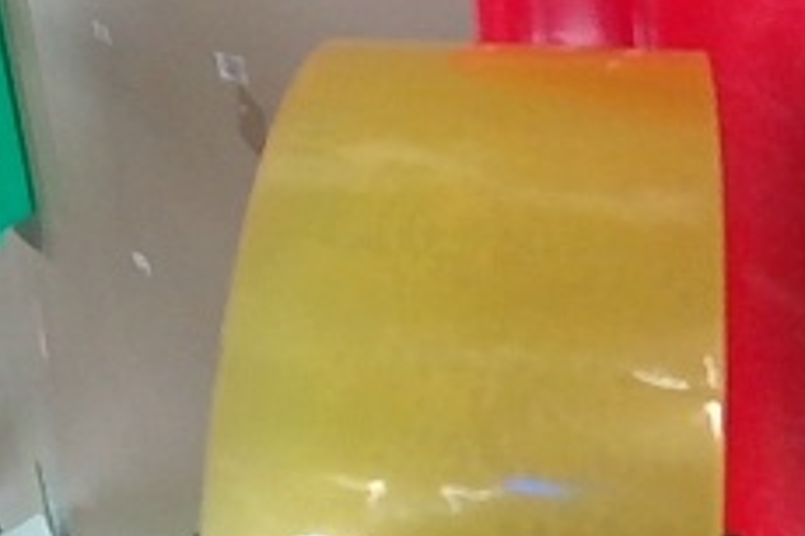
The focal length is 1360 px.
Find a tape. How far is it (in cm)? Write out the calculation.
Location: (463, 502)
Endpoints: (207, 489), (717, 499)
Apparent size = √((717 - 207)² + (499 - 489)²) = 510 px
True size ≈ 5.2 cm
Distance from the camera = focal length × true size / apparent size = 1360 × 5.2 / 510 = 13.9 cm
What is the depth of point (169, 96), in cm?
62.5
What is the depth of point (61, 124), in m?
0.855
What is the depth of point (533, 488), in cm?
13.8
